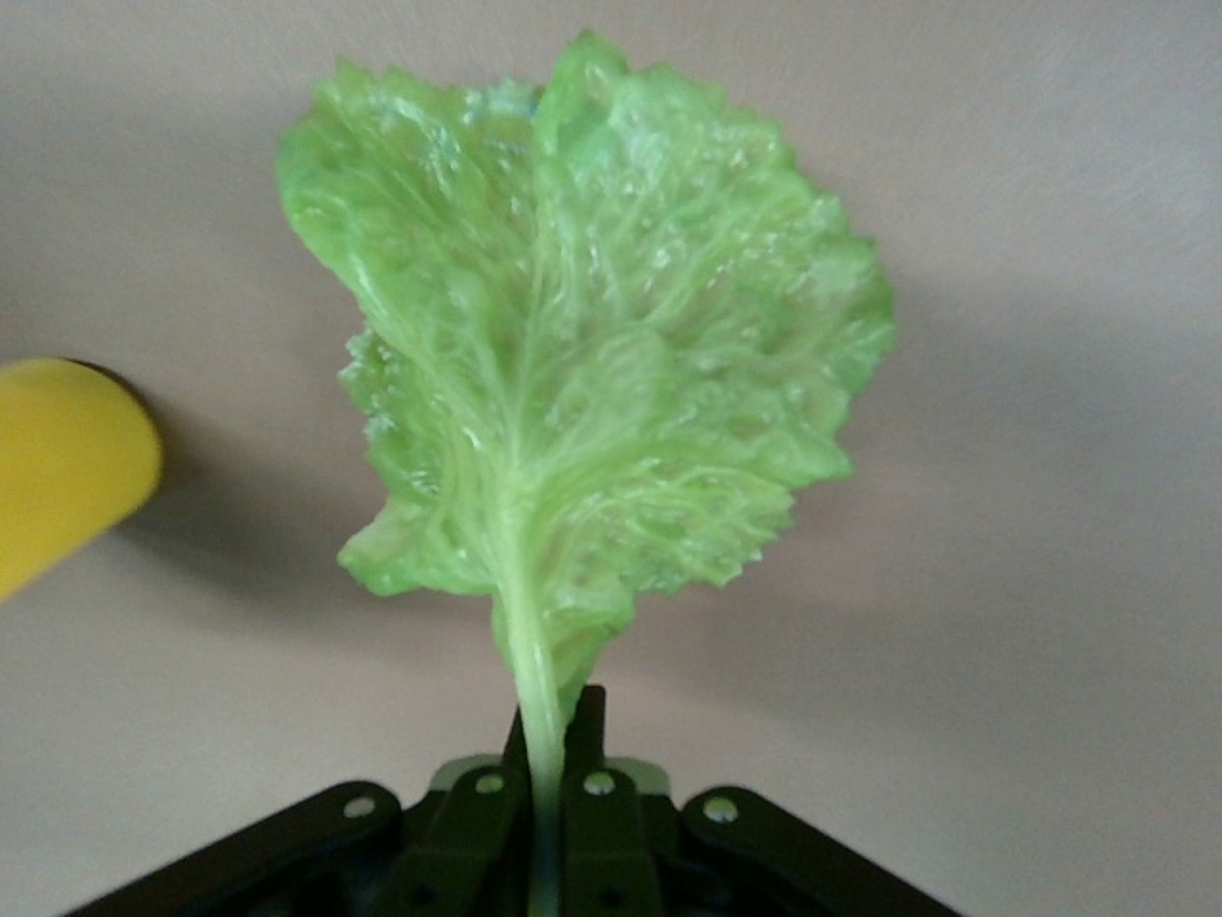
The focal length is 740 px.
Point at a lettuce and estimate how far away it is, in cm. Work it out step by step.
Pixel: (621, 339)
Edges: (278, 159), (753, 556)
Span in pixels = sqrt((753 - 278)^2 + (556 - 159)^2) = 619 px
Real span: about 12.4 cm
Depth = focal length * real span / span in pixels = 740 * 12.4 / 619 = 14.8 cm
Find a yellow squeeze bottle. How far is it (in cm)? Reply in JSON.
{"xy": [79, 438], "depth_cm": 17.3}
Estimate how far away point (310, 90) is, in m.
0.165
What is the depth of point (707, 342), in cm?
14.6
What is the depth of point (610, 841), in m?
0.100
